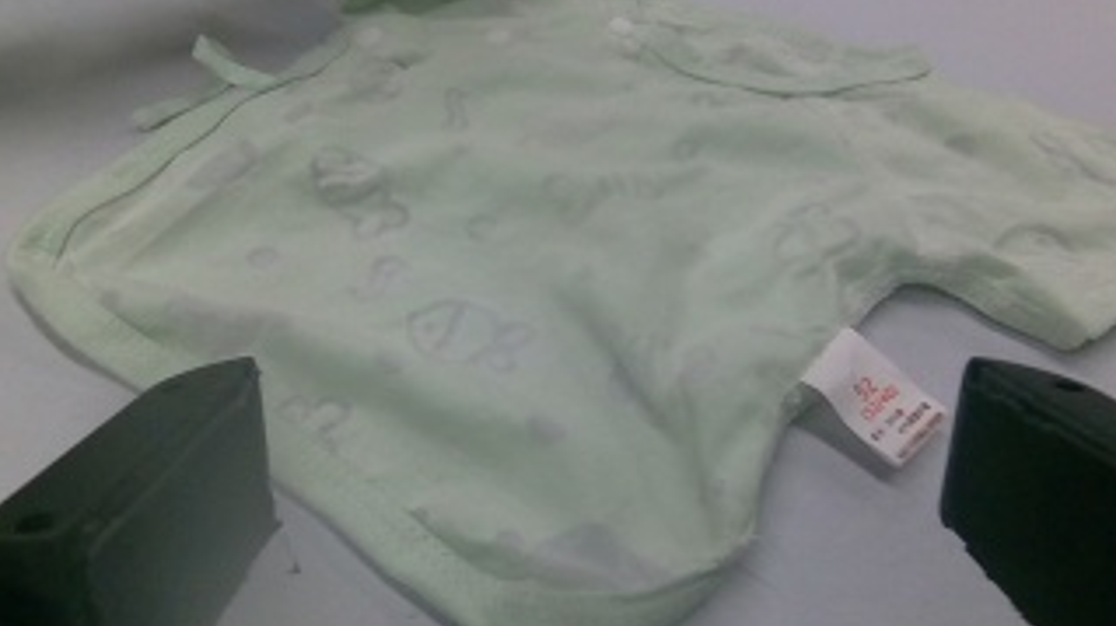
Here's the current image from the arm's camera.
Can you estimate how long the little white care label at column 886, row 407 is?

26 millimeters.

